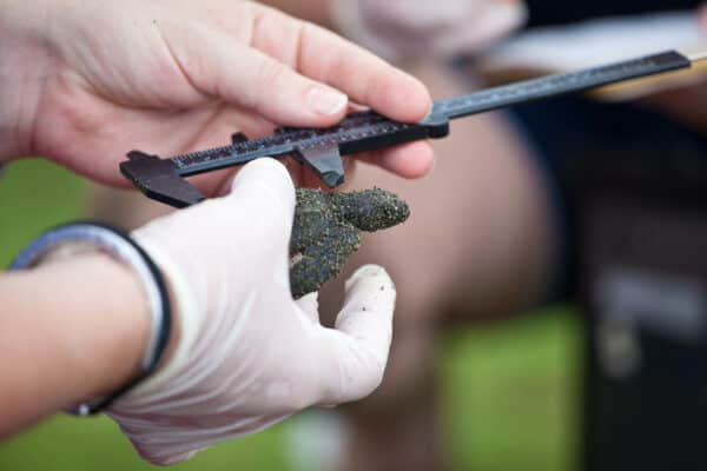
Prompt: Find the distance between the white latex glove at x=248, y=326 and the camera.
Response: I'd say 0.460 m.

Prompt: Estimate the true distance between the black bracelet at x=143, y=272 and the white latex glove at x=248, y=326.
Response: It's about 0.045 m.

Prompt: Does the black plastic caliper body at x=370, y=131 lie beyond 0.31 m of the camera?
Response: Yes.

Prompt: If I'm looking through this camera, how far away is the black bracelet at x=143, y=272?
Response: It's roughly 0.434 m from the lens.

